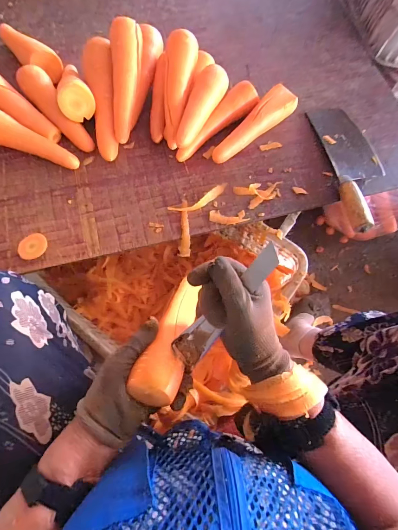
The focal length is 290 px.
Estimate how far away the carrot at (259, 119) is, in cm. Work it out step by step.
Edges: (218, 164), (290, 91)
Actual span ≈ 18.2 cm
Span in the image = sqrt((290 - 218)^2 + (164 - 91)^2) = 103 px
Distance = focal length * actual span / span in the image = 290 * 18.2 / 103 = 51.2 cm
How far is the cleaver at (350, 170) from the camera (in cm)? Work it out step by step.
Edges: (322, 109), (370, 229)
Actual span ≈ 22.4 cm
Span in the image = sqrt((370 - 322)^2 + (229 - 109)^2) = 129 px
Distance = focal length * actual span / span in the image = 290 * 22.4 / 129 = 50.4 cm
